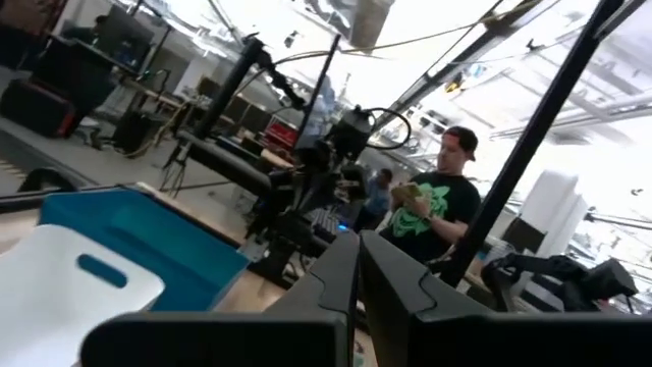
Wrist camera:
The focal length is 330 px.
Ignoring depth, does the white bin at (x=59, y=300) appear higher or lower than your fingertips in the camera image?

Lower.

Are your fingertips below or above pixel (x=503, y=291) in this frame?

Above.

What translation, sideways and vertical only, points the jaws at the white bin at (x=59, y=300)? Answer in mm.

Left 288 mm; down 170 mm.

